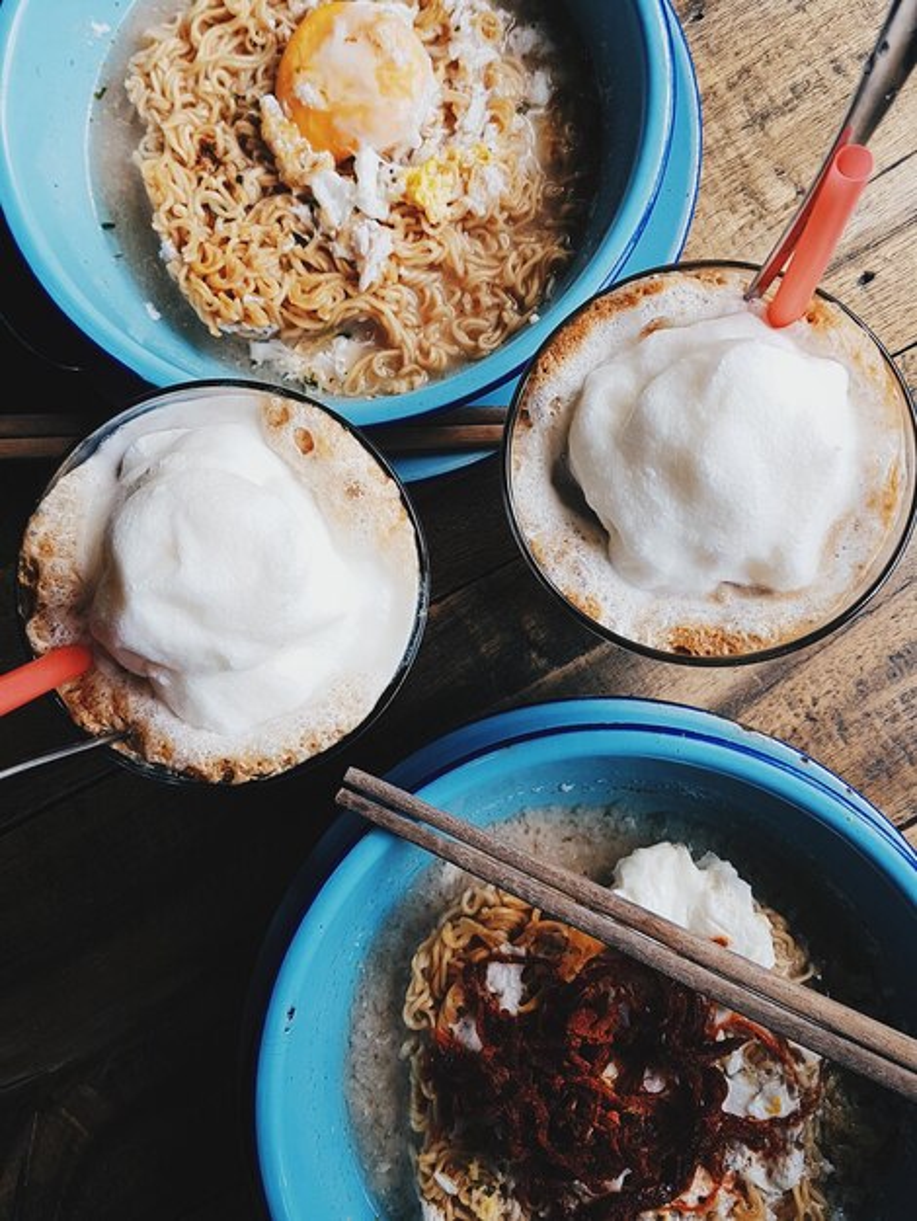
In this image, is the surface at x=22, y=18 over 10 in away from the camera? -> Yes
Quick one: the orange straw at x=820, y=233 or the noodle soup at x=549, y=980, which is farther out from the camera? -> The noodle soup
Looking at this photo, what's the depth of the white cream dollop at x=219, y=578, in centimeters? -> 39.3 cm
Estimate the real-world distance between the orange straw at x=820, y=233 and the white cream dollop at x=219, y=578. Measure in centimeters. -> 13.8 cm
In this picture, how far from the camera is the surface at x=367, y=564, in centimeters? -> 41.9 cm
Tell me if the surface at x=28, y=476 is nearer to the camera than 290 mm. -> No
